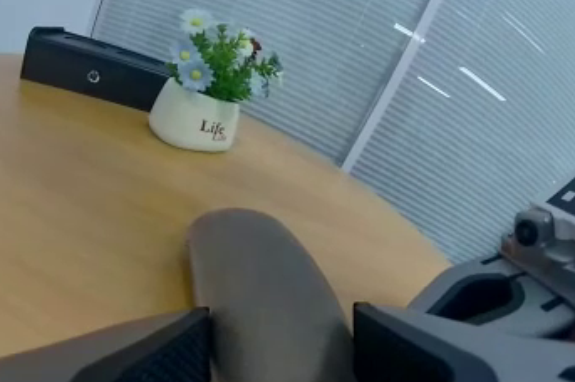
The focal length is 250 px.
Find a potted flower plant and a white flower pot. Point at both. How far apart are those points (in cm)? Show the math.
Potted flower plant: pixel (222, 66), depth ≈ 28.9 cm
White flower pot: pixel (188, 119), depth ≈ 31.0 cm
Offset in the image plane ≈ 7.8 cm
Depth offset = 31.0 - 28.9 = 2.1 cm
Straight-line distance = sqrt(offset in the image plane^2 + depth offset^2) = sqrt(7.8^2 + 2.1^2) = 8.1 cm
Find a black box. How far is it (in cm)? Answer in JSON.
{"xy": [61, 59], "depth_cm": 28.7}
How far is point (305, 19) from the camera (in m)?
0.695
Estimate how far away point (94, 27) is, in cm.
79.3
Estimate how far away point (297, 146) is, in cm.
69.5
